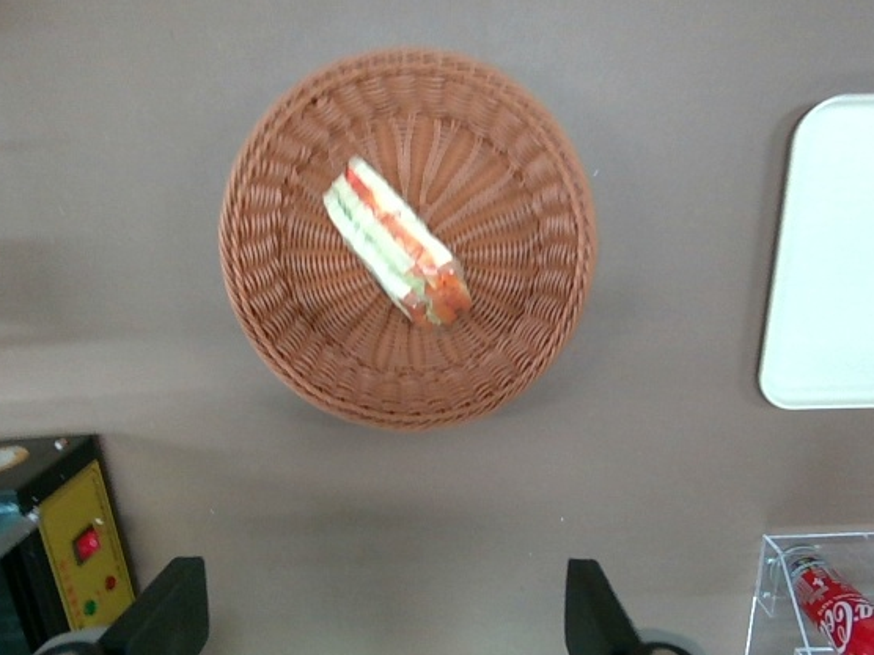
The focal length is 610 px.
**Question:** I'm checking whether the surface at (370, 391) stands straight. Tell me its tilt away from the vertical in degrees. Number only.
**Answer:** 31

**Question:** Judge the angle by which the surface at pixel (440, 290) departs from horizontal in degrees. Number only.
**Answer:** 55

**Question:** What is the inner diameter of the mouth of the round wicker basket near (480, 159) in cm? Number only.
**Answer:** 28

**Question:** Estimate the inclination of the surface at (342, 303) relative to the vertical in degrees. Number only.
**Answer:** 89

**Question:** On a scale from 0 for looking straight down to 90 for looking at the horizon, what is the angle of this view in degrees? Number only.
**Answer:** 13

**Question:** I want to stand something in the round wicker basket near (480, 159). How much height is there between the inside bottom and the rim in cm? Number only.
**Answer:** 4

